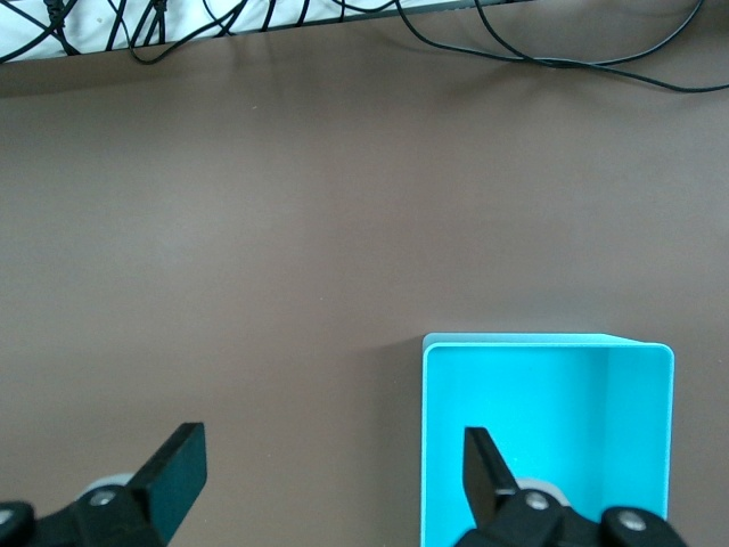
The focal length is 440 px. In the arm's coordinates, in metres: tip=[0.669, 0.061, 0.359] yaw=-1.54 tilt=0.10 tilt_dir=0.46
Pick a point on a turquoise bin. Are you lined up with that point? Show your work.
Turquoise bin: at (534, 340)
Where the gripper would land: (368, 317)
Offset right in the picture ≈ 0.175 m
Offset up in the picture ≈ -0.017 m
Picture right, in the arm's axes = (cos(yaw), sin(yaw)) = (cos(-1.54), sin(-1.54)) = (0.031, -1.000)
Picture up, in the arm's axes = (-sin(yaw), cos(yaw)) = (1.000, 0.031)
Move = offset right · picture right + offset up · picture up = 0.175 · (0.031, -1.000) + (-0.017) · (1.000, 0.031) = (-0.012, -0.176) m
Goal = tip + move = (0.669, 0.061) + (-0.012, -0.176) = (0.657, -0.115) m
Distance to move = √((-0.012)² + (-0.176)²) = 0.176 m
Lined up (within 0.02 m)? 0.176 ≥ 0.02, so no
